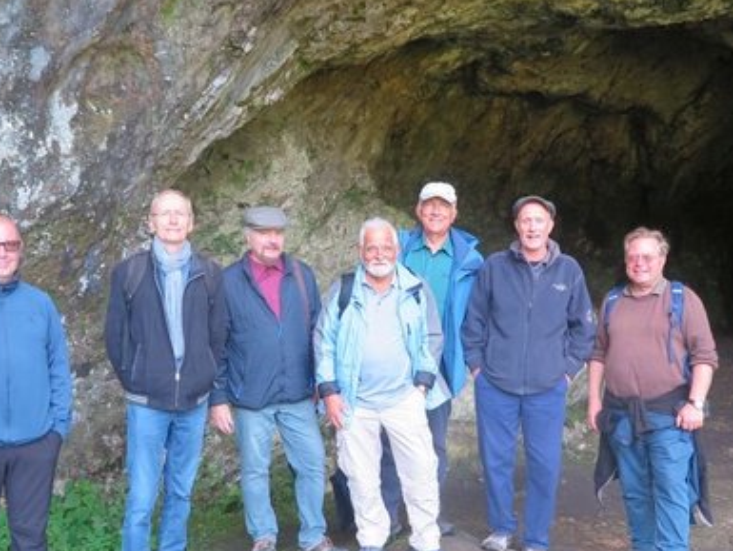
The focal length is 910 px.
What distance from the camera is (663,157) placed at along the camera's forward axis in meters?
14.1

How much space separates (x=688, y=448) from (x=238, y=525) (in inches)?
126

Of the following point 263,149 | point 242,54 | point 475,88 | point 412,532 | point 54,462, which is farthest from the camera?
point 475,88

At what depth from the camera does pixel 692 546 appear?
19.1 ft

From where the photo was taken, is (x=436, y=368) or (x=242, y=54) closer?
(x=436, y=368)

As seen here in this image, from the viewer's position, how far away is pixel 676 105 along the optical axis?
42.4 ft

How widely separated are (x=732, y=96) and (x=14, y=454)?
12095mm

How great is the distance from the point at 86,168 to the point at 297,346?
2196 mm

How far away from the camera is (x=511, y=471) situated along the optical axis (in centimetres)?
544

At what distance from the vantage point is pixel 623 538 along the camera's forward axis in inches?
242

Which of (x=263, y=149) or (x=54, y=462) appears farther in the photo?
(x=263, y=149)

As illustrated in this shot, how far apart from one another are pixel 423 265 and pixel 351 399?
989 mm

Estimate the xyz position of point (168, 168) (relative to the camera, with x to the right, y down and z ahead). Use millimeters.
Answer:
(-1483, -793, 6946)

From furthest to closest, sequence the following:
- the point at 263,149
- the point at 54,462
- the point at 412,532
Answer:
1. the point at 263,149
2. the point at 412,532
3. the point at 54,462

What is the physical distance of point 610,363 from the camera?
5.12m

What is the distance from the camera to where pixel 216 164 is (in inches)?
313

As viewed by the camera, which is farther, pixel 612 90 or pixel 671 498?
pixel 612 90

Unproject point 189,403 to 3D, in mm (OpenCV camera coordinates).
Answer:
(-921, 667, 4742)

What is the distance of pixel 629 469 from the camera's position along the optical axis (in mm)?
5169

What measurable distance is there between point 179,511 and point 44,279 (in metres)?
2.30

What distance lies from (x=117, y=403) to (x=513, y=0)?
16.0 ft

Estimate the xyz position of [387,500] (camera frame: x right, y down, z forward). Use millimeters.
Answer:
(129, 1386, 5541)

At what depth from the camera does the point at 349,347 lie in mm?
5021
